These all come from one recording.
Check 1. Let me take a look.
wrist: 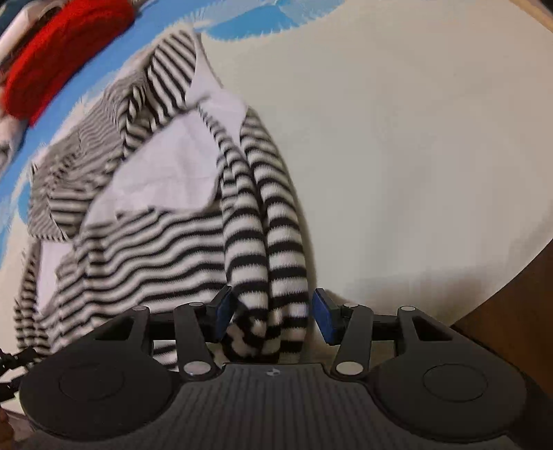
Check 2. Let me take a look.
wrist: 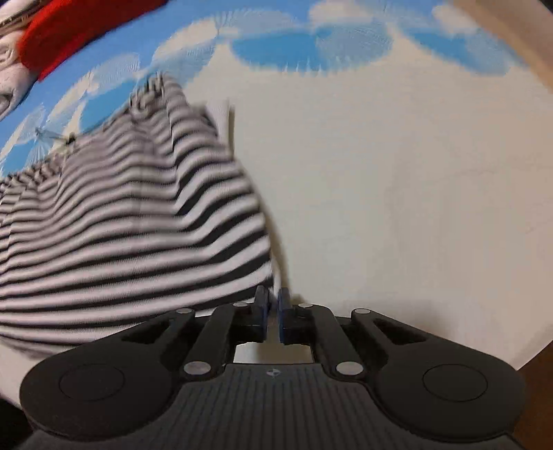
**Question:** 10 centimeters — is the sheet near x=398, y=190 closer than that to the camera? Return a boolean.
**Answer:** false

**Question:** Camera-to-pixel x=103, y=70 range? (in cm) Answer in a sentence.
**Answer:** Pixel x=103, y=70 lies at roughly 39.6 centimeters from the camera.

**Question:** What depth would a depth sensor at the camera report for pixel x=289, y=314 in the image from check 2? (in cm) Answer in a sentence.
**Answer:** Along the camera's viewing axis, pixel x=289, y=314 in the image from check 2 is 10.0 centimeters out.

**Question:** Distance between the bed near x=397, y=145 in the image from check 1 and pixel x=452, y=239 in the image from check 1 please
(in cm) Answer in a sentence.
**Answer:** The vector from the bed near x=397, y=145 in the image from check 1 to pixel x=452, y=239 in the image from check 1 has a length of 9.1 centimeters.

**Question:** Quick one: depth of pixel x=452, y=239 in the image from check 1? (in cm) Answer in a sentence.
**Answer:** Seen from the camera, pixel x=452, y=239 in the image from check 1 lies at a depth of 16.4 centimeters.

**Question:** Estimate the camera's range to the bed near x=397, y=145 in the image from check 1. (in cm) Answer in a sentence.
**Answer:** The bed near x=397, y=145 in the image from check 1 is at a depth of 19.7 centimeters.

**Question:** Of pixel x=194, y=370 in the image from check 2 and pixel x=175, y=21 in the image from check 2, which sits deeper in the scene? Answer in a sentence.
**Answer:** For pixel x=194, y=370 in the image from check 2 versus pixel x=175, y=21 in the image from check 2, the deeper object is pixel x=175, y=21 in the image from check 2.

